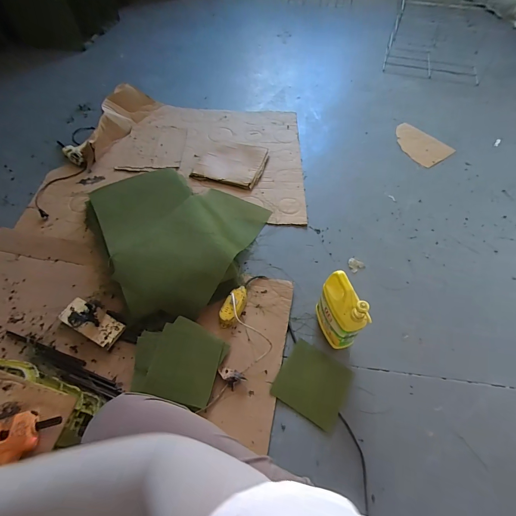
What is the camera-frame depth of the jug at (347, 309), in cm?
82.6
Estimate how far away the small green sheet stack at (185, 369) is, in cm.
87.0
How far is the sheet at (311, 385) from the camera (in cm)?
85.2
